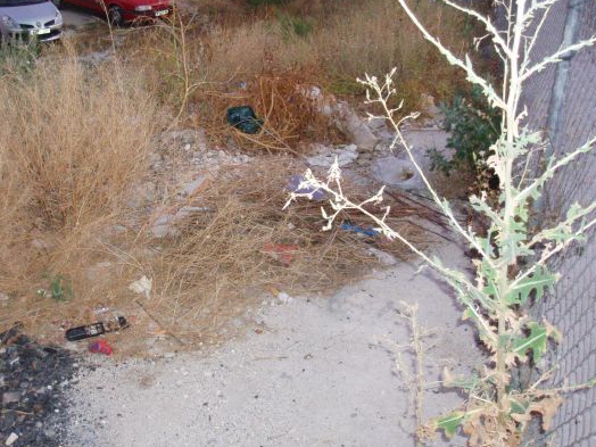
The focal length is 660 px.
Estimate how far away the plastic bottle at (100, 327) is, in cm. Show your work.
Opposite edges: (64, 337), (127, 321)
Actual span ≈ 40.5 cm
Span in pixels = √((127 - 64)² + (337 - 321)²) = 65 px
Depth = focal length · actual span / span in pixels = 660 · 40.5 / 65 = 411.2 cm
